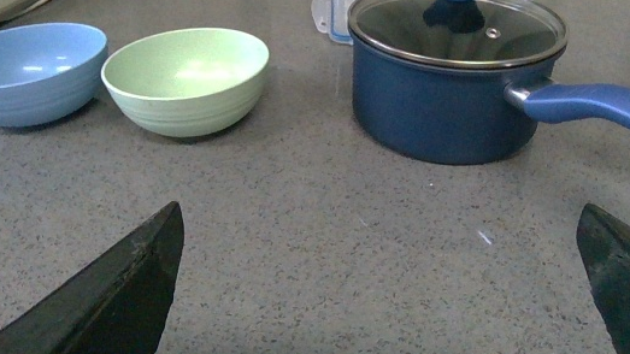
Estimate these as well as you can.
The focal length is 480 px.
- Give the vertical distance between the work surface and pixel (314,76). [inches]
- About 0.0 inches.
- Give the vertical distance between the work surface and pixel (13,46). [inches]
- About 1.7 inches.
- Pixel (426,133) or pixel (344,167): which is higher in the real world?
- Pixel (426,133).
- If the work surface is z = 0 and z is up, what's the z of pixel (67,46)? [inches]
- About 1.5 inches.
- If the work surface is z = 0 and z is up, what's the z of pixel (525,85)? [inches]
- About 2.8 inches.
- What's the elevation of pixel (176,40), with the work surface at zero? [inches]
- About 2.0 inches.
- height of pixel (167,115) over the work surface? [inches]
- About 1.6 inches.
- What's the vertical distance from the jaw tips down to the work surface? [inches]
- About 6.0 inches.
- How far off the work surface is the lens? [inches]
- About 8.8 inches.
